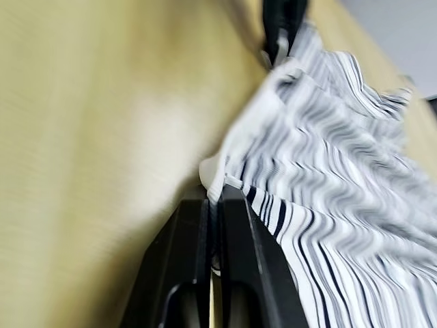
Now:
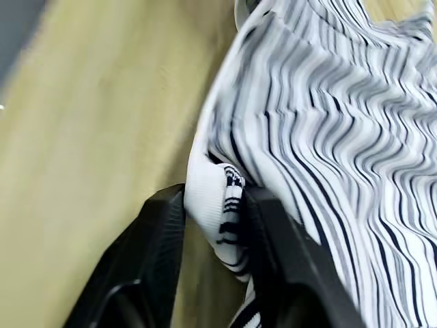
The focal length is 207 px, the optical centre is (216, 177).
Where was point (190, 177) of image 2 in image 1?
moved
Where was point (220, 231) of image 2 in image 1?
moved
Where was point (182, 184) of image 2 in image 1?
on the gripper
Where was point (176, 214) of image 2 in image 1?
on the gripper
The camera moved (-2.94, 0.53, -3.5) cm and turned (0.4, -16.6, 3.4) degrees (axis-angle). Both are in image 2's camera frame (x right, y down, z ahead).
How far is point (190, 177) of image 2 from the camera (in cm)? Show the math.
In image 1: it moved, so can't triangulate
Depth ~ 9.2 cm
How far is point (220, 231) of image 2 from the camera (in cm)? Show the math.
In image 1: it moved, so can't triangulate
Depth ~ 8.3 cm
